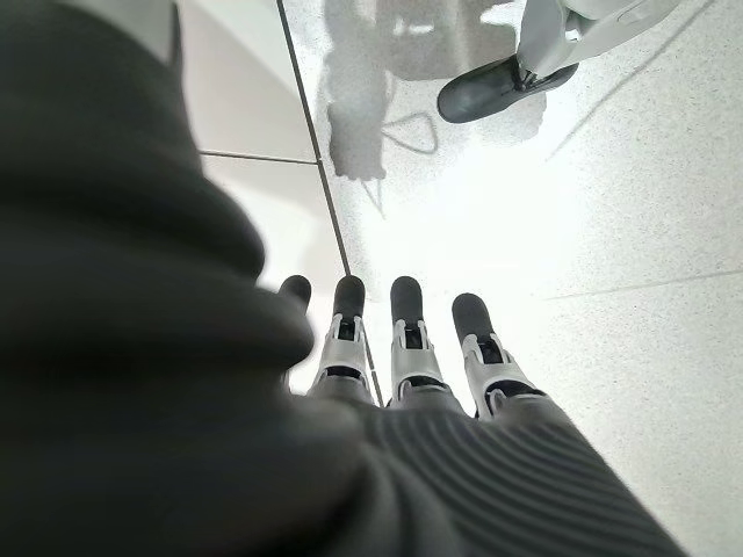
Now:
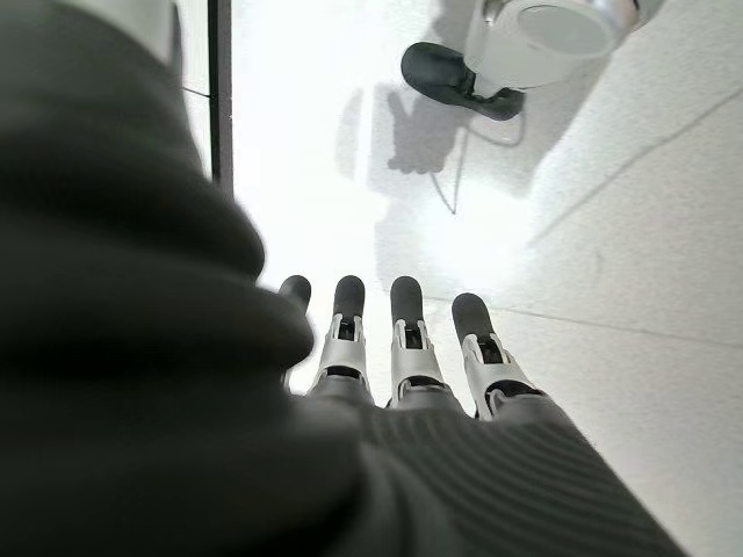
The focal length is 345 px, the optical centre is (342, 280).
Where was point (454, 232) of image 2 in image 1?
[603, 198]
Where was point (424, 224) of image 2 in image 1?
[565, 200]
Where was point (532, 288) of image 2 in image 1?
[710, 230]
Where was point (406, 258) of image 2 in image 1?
[553, 242]
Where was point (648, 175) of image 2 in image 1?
out of view
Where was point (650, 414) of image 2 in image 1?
out of view
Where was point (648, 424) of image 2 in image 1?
out of view
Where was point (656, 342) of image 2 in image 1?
out of view
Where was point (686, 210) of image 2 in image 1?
out of view
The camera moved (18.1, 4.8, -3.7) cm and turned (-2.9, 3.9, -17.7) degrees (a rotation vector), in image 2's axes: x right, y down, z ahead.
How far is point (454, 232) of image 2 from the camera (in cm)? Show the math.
Match in image 1: (603, 198)
Lens distortion: small
With the camera's turn undone = (603, 198) rotated by (2.9, -3.9, 17.7) degrees = (584, 261)
Disparity in x = 584 - 454 = 130 px
Pixels from centre = 584 - 342 = 242 px
Depth = (focal length * move right - pixels from centre * move ahead) / disparity = (345 * 18.1 - 242 * (-3.7)) / 130 = (6244.5 - (-895.4)) / 130 = 7139.9 / 130 = 54.9 cm
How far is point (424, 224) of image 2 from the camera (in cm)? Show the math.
Match in image 1: (565, 200)
Lens distortion: small
With the camera's turn undone = (565, 200) rotated by (2.9, -3.9, 17.7) degrees = (551, 251)
Disparity in x = 551 - 424 = 127 px
Pixels from centre = 551 - 342 = 209 px
Depth = (focal length * move right - pixels from centre * move ahead) / disparity = (345 * 18.1 - 209 * (-3.7)) / 127 = (6244.5 - (-773.3)) / 127 = 7017.8 / 127 = 55.3 cm
